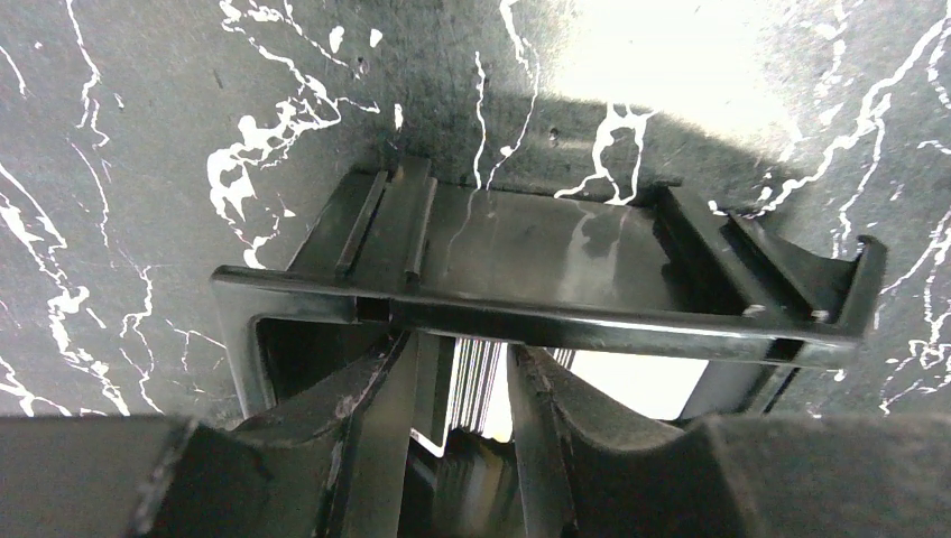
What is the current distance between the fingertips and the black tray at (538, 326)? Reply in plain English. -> Distance is 4.8 centimetres.
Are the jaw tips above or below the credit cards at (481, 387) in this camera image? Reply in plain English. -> The jaw tips appear above the credit cards at (481, 387) in the camera image.
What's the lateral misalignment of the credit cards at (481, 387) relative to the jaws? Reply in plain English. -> My estimate is 0.8 centimetres right.
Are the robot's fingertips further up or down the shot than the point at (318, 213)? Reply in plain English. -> The robot's fingertips are further down in the shot.
